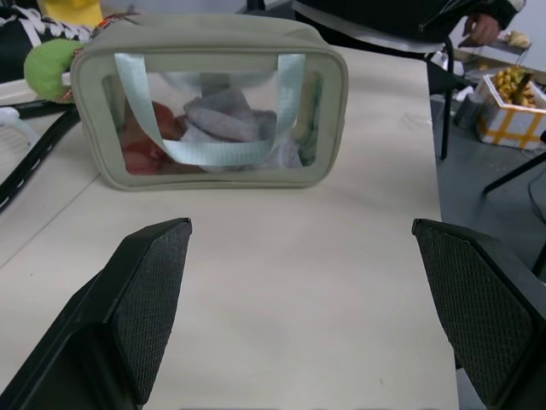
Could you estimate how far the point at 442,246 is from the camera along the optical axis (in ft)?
0.28

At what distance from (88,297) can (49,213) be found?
332mm

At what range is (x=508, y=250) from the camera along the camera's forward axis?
72 mm

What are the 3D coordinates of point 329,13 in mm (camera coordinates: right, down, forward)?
(140, -482, 825)

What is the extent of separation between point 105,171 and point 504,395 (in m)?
0.36

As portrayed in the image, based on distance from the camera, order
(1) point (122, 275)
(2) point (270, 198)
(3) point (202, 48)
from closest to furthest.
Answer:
1. (1) point (122, 275)
2. (3) point (202, 48)
3. (2) point (270, 198)

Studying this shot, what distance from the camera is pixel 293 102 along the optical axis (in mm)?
313

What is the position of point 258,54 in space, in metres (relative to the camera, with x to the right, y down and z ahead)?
(-0.012, -0.135, 0.295)

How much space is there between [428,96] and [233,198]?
46.0 centimetres

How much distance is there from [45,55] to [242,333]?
0.28 metres

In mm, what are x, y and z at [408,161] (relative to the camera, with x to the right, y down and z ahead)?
(180, -62, 448)

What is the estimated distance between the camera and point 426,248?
0.09 metres

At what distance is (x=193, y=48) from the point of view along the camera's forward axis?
288mm

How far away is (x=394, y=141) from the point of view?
1.583 feet

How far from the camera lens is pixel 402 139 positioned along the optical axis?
0.49 metres

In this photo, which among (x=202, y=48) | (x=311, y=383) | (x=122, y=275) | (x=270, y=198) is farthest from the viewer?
(x=270, y=198)

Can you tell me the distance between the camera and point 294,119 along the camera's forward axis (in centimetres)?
32.1

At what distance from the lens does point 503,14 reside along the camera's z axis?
724 mm

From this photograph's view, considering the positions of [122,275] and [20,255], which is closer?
[122,275]

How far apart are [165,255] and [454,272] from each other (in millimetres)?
70

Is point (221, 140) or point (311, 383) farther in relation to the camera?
point (221, 140)

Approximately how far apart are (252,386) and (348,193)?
0.23 meters
